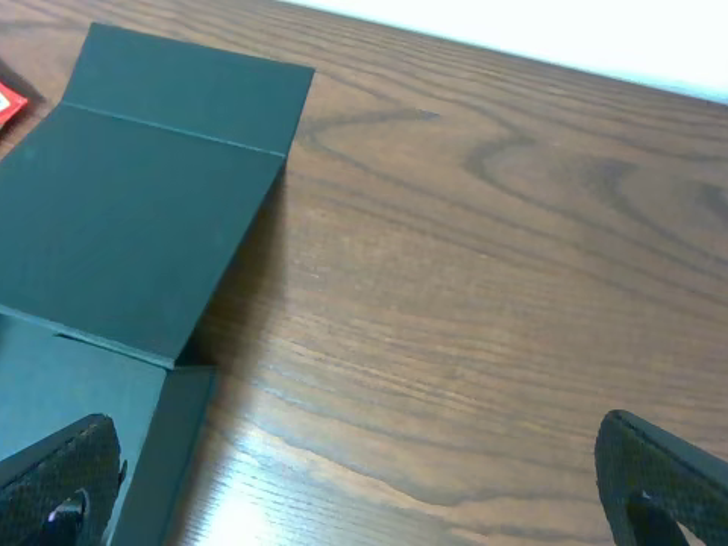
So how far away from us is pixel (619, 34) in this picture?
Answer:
Close to 355 mm.
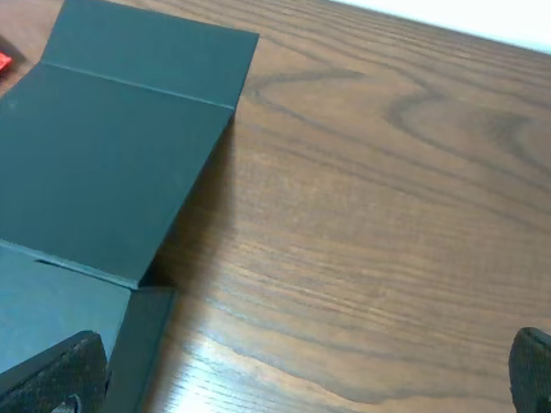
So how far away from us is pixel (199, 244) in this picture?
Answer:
Close to 370 mm.
